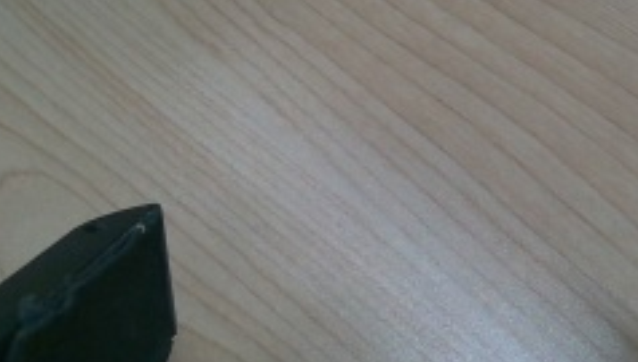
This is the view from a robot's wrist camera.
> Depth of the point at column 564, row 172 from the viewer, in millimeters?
128
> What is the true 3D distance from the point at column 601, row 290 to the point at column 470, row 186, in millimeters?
36
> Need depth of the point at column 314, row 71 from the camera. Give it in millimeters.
152
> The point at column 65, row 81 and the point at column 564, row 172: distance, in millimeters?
126
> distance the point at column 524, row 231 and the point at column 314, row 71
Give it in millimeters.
67
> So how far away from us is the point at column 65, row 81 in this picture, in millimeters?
159
